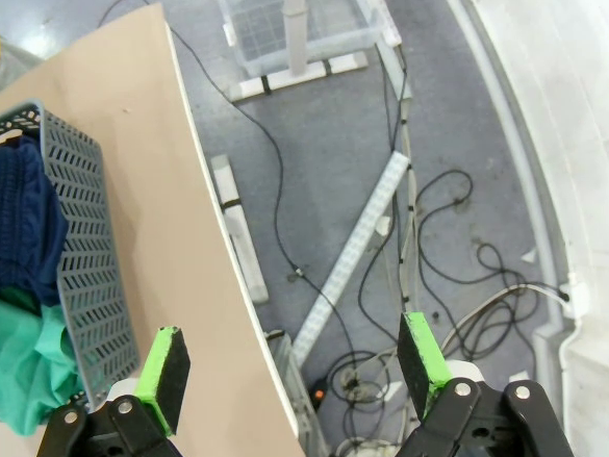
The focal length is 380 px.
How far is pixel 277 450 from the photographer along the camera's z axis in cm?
38.4

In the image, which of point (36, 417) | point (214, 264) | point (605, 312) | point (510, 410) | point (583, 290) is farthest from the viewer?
point (583, 290)

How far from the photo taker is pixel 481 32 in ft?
4.04

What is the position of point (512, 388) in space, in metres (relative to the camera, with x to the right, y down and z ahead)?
(0.055, 0.042, 0.084)

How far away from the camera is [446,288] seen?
1.25 metres

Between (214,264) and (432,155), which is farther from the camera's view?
(432,155)

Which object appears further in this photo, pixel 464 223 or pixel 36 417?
pixel 464 223

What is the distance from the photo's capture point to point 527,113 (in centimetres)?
117.1

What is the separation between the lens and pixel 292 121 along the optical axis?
1284 millimetres

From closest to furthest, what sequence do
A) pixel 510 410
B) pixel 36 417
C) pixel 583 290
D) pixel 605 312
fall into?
pixel 510 410, pixel 36 417, pixel 605 312, pixel 583 290

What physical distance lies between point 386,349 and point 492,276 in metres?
0.47

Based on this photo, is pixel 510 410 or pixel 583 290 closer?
pixel 510 410

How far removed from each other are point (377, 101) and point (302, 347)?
89.5 cm

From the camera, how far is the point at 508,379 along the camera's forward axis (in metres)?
1.23

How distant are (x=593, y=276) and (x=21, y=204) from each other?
1427mm

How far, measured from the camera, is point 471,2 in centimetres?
122.3

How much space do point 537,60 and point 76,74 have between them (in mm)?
1272

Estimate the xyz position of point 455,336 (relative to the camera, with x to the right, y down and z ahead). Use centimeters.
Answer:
(53.9, 38.7, 124.7)

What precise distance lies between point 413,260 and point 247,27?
3.451 feet

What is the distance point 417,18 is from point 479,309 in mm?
1131

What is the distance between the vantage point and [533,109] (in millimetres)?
1127

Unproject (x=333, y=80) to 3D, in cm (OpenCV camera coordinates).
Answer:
(10.3, -52.8, 128.4)

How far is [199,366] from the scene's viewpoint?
0.39m
